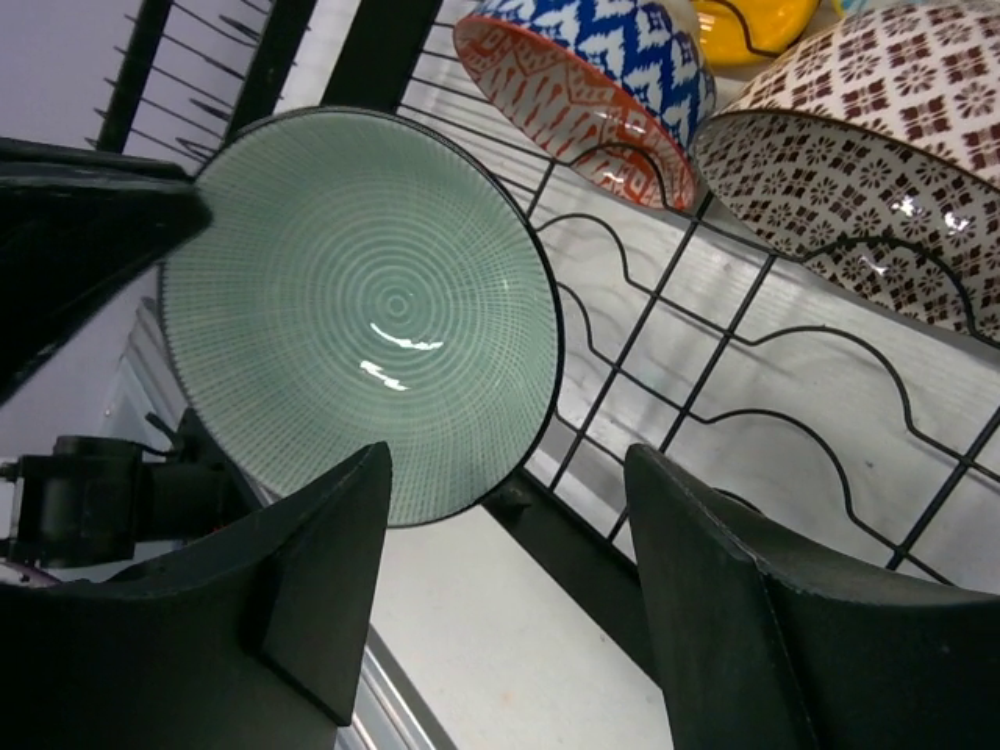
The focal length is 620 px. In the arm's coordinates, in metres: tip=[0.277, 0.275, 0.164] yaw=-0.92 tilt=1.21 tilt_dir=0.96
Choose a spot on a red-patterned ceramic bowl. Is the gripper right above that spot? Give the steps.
Red-patterned ceramic bowl: at (855, 155)
Going straight down, the gripper lands at: (526, 461)
Error right in the image ≈ 0.069 m
Error up in the image ≈ 0.107 m
Image right, in the arm's axes = (cos(yaw), sin(yaw)) = (cos(-0.92), sin(-0.92)) = (0.606, -0.796)
Image up, in the arm's axes = (-sin(yaw), cos(yaw)) = (0.796, 0.606)
Move = error right × image right + error up × image up = 0.069 × (0.606, -0.796) + 0.107 × (0.796, 0.606) = (0.127, 0.010) m
Goal = tip + move = (0.277, 0.275) + (0.127, 0.010) = (0.404, 0.285) m
Length of the move = √(0.127² + 0.010²) = 0.127 m
Lined up (within 0.02 m)? 0.127 ≥ 0.02, so no
